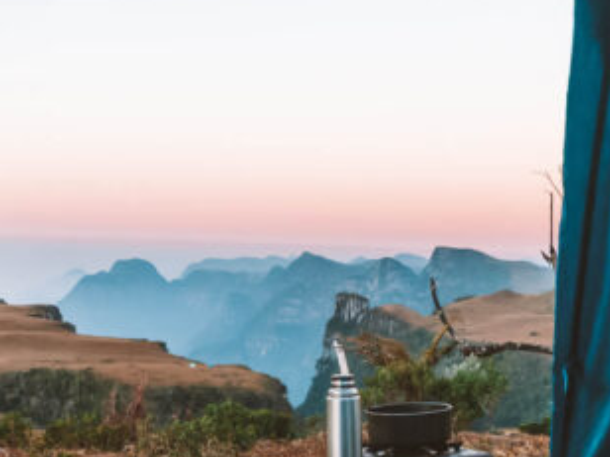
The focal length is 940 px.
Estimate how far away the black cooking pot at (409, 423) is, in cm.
402.3
